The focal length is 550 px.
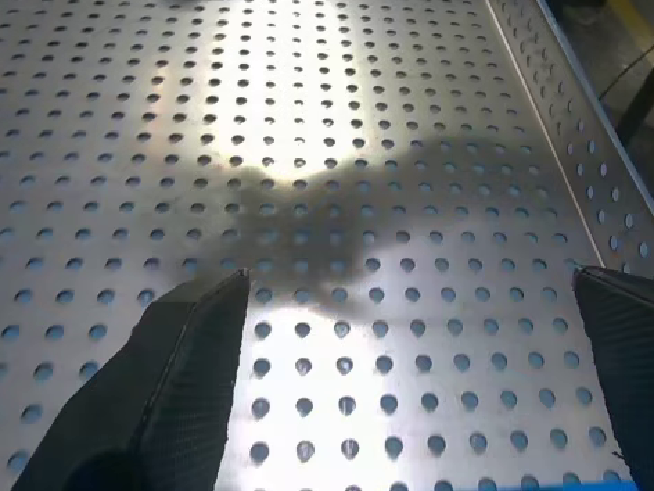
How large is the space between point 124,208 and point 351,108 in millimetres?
129

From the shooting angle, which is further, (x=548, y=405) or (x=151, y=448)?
(x=548, y=405)

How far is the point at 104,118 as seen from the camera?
27.8 centimetres

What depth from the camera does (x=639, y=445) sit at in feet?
0.261

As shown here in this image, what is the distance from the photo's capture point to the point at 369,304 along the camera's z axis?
8.66 inches

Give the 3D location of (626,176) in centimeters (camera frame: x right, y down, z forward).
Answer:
(13.5, -3.1, 23.6)

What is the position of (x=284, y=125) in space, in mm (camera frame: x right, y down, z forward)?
(-22, -62, 283)

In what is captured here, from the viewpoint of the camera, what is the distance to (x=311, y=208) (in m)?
0.250

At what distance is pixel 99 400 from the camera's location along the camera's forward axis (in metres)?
0.066

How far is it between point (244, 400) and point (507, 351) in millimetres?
102

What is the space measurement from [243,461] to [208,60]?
223mm

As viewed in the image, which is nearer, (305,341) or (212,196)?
(305,341)

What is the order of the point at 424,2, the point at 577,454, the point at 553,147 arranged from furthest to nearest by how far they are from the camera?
1. the point at 424,2
2. the point at 553,147
3. the point at 577,454

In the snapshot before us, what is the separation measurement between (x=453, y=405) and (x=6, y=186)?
21.5 centimetres

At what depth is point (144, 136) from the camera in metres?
0.275

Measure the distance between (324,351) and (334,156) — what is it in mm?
107

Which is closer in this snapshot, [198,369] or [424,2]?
[198,369]

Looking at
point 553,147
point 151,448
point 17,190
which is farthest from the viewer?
point 553,147

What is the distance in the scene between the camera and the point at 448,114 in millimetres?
298

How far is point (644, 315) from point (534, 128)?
0.791 ft

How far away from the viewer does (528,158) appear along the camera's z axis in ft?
0.923

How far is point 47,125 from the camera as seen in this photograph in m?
0.273

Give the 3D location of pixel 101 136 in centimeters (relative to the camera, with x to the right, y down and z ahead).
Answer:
(-11.0, -5.3, 27.0)
